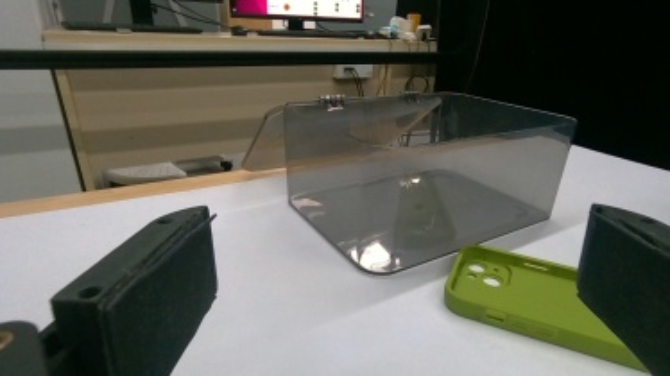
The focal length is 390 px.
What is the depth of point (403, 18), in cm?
220.5
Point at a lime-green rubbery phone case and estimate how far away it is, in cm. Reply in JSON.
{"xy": [509, 290], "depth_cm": 27.0}
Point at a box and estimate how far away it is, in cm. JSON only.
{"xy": [425, 172], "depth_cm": 26.7}
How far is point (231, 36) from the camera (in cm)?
141.5
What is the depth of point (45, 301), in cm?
24.5
